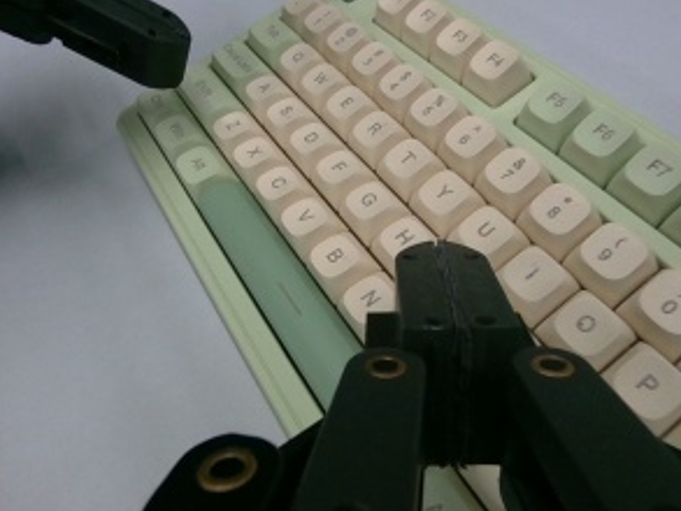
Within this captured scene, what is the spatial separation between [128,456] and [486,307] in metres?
0.138

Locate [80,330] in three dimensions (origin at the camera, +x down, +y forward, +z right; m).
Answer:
(0.028, 0.200, -0.097)

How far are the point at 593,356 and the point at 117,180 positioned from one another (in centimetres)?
21.3

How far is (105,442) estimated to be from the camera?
173 millimetres

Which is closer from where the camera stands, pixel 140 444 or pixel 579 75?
pixel 140 444

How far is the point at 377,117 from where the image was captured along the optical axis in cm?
17.7

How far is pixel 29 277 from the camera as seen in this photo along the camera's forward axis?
0.222 meters

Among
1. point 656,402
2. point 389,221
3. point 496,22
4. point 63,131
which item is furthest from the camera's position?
point 63,131

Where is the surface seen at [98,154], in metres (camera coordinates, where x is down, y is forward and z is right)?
(-0.049, 0.255, -0.115)

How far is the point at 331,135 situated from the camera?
181 millimetres

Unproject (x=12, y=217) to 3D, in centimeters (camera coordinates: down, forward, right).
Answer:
(-1.8, 24.5, -14.8)

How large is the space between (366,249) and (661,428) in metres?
0.092

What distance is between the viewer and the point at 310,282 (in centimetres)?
15.3

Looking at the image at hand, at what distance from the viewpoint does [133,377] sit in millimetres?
183

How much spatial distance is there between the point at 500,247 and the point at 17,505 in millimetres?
169

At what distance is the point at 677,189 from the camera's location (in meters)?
0.125

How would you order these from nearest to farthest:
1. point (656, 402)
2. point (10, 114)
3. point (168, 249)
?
point (656, 402), point (168, 249), point (10, 114)

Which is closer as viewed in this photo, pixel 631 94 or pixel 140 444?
pixel 140 444

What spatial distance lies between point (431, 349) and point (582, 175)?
3.90 inches

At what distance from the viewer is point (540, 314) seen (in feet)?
0.413

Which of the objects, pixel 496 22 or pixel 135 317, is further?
pixel 496 22

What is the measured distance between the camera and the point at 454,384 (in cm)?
7.5

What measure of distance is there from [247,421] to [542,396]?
0.398ft
